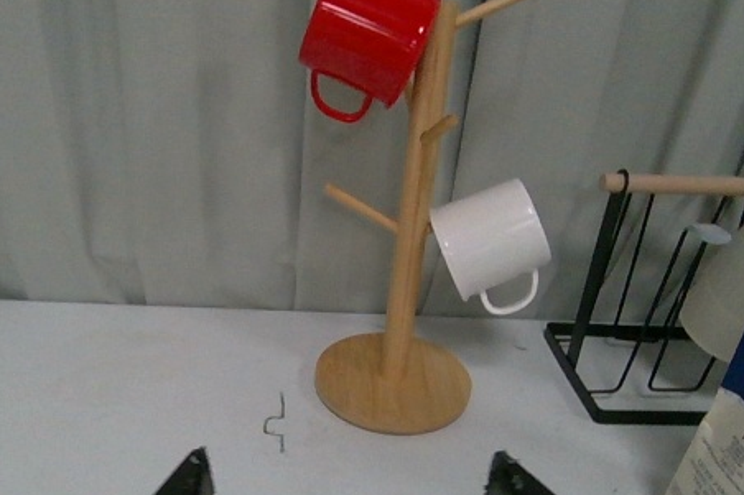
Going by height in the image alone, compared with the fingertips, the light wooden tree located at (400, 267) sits higher.
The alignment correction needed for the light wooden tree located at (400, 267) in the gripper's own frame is 81 millimeters right and 136 millimeters down.
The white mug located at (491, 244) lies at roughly 438 millimeters from the camera.
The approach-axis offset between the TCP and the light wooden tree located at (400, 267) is 349 millimeters.
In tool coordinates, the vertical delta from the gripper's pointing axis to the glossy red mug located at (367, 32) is 24 millimeters up.
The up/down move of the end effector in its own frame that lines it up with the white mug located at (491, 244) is 108 millimeters down.
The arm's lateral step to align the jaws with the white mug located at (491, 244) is 135 millimeters right.
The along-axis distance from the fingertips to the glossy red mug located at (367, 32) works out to 324 millimeters.
